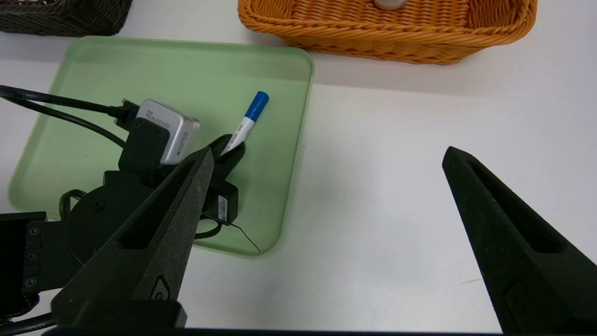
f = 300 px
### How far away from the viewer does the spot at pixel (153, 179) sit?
23.6 centimeters

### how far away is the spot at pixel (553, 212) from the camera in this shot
30.9 centimeters

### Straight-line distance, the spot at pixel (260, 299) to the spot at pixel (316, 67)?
29.2 centimeters

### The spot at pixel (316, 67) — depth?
39.9 centimeters

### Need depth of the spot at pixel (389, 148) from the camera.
35.4 centimeters

